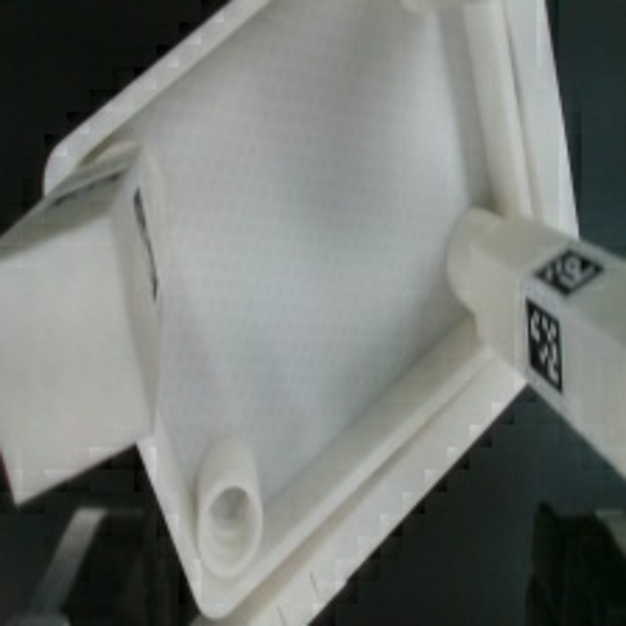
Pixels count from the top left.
Is the distance from the camera to the round socket at (230, 512) greater than the distance to the spot at (364, 582)? (Y/N)
Answer:
N
Estimate the camera's range to the spot at (417, 37). I need it in metres.
Answer:
Approximately 0.242 m.
Guess how far the spot at (4, 199) is from the lens. I need it in metres.
Answer:
It's about 0.201 m away.
